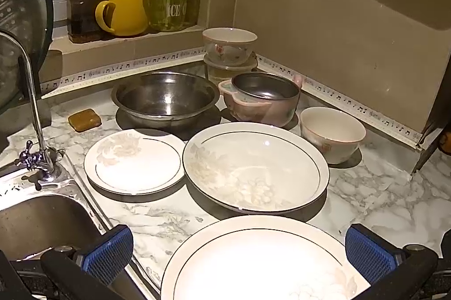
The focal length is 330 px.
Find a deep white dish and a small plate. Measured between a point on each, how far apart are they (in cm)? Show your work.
Deep white dish: pixel (256, 166), depth ~ 49.5 cm
Small plate: pixel (135, 160), depth ~ 47.9 cm
Gap across the image ~ 18.1 cm
Depth gap = 49.5 - 47.9 = 1.6 cm
Distance = sqrt(gap across the image**2 + depth gap**2) = sqrt(18.1**2 + 1.6**2) = 18.2 cm
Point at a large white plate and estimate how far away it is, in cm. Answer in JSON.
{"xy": [256, 269], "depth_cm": 33.3}
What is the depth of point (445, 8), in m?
0.404
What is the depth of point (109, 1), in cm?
53.6
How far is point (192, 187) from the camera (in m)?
0.451
